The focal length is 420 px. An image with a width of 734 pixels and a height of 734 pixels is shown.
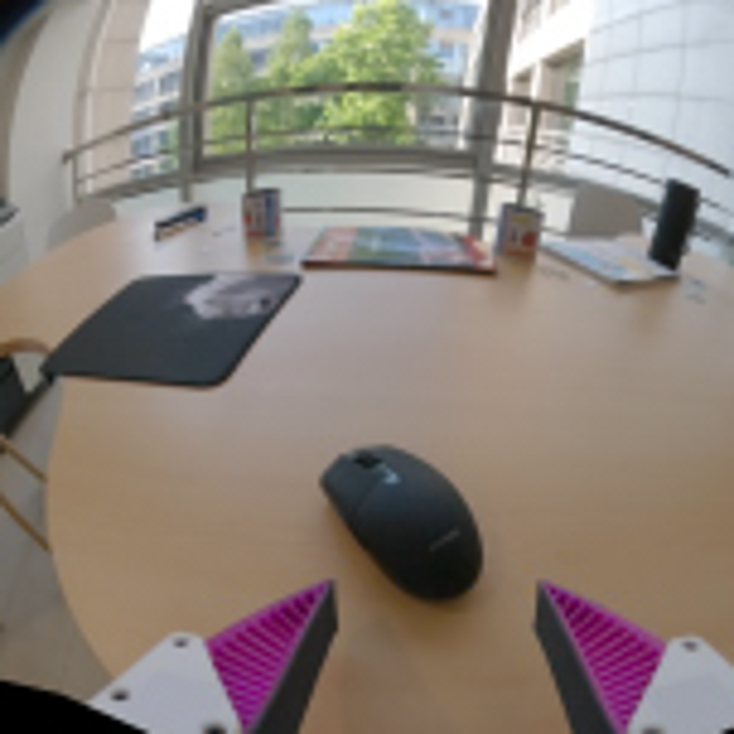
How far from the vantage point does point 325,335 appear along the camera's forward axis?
0.419 meters

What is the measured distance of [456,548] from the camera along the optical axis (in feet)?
0.616

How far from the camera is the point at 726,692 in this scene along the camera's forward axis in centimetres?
4.4

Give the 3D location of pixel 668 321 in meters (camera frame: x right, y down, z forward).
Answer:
(0.424, -0.084, 0.493)

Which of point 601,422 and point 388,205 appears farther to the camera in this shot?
point 388,205

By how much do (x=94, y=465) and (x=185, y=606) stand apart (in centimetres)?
15.4

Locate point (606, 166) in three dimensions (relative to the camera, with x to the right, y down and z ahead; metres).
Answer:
(1.074, -1.021, 1.623)

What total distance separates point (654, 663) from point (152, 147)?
2648 millimetres

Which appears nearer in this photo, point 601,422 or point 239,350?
point 601,422

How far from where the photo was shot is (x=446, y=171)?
72.20 inches

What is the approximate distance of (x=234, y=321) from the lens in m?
0.446

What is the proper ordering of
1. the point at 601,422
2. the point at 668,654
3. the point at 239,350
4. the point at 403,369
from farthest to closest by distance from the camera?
the point at 239,350
the point at 403,369
the point at 601,422
the point at 668,654

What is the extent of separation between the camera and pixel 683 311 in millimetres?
537

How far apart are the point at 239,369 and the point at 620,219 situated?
1.593m

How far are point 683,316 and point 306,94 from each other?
1834 mm

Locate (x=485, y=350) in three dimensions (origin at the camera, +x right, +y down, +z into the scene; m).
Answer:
(0.113, -0.018, 0.397)

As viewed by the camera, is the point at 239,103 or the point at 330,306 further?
the point at 239,103

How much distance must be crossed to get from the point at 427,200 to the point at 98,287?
1.644 m

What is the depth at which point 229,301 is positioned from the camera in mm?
488

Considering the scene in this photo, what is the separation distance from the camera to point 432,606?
0.191 meters

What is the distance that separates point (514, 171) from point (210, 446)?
1.921 m

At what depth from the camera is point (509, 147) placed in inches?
66.49

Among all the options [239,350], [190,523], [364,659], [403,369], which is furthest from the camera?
[239,350]
